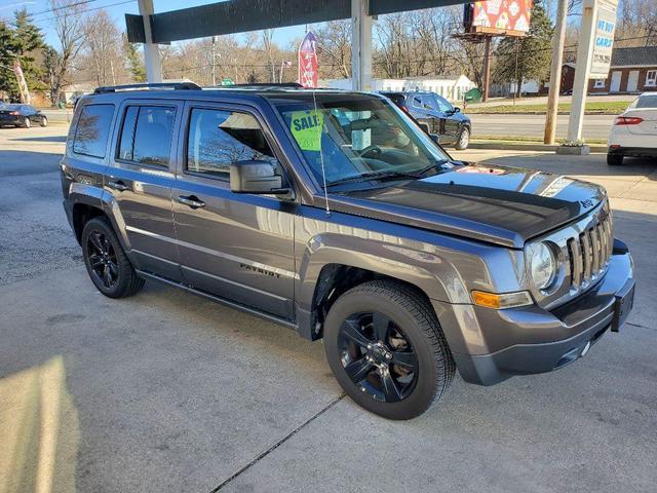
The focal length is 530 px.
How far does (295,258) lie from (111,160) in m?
2.24

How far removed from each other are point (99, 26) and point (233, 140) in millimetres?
80676

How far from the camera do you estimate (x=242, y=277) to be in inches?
143

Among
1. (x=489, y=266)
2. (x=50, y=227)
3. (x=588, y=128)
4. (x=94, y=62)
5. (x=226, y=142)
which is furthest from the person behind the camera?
(x=94, y=62)

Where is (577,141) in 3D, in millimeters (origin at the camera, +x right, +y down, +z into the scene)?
(6454, -2728, 13781)

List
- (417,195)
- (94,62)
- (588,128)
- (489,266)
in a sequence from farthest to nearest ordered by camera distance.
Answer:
(94,62), (588,128), (417,195), (489,266)

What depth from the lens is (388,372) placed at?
3.08 m

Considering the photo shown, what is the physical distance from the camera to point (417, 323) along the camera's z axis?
9.11ft

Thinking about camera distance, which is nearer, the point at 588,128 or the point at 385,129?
the point at 385,129

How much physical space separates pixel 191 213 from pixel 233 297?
680mm

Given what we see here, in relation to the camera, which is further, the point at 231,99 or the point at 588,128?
the point at 588,128

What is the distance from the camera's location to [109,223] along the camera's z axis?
4.82 m

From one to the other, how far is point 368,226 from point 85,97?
11.4 ft

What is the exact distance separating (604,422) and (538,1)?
251ft

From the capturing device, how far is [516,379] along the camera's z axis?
3484 millimetres

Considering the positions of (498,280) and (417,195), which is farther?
(417,195)

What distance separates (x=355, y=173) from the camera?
3.44 m

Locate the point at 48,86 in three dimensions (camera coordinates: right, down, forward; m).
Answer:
(-39.67, -22.64, 75.38)

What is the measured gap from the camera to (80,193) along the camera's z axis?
4.87 meters

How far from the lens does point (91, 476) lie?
2.67 m

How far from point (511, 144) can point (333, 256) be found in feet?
47.1

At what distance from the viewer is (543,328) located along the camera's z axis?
8.38 ft

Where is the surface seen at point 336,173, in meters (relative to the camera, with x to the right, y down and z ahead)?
(0.05, -0.46, 3.36)
